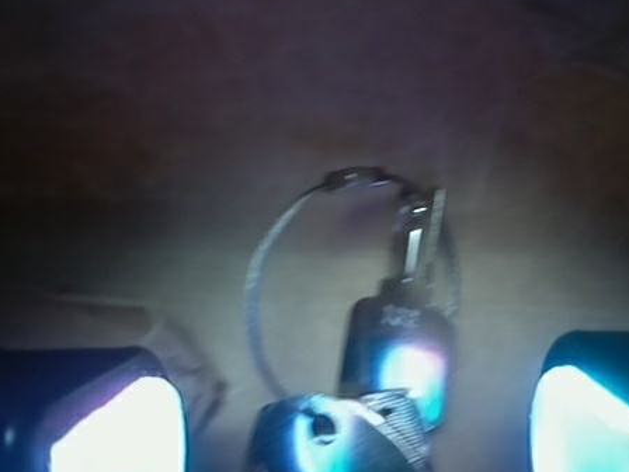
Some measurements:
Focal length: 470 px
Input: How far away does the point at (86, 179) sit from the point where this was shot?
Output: 0.103 meters
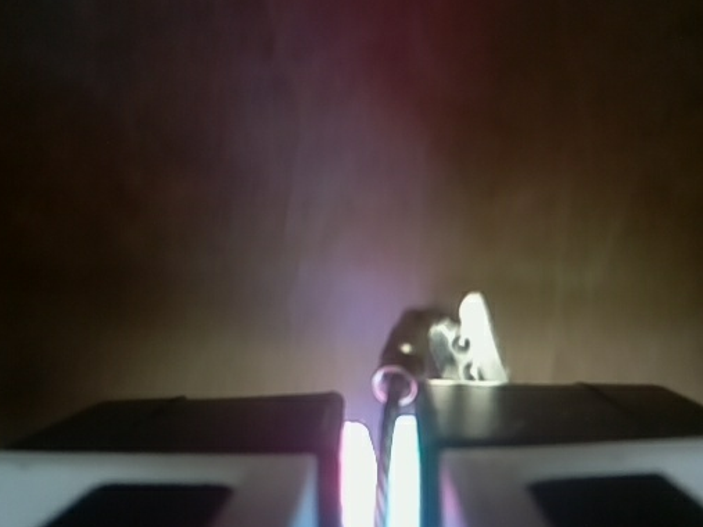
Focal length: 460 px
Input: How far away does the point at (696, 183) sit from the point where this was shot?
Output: 0.068 meters
